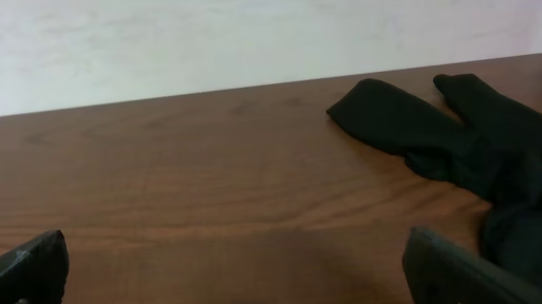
For alignment with the black garment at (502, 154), is a rightward move of the end effector required? -> Yep
Tell me how much farther the gripper must advance to line up with the black garment. -> About 21.2 centimeters.
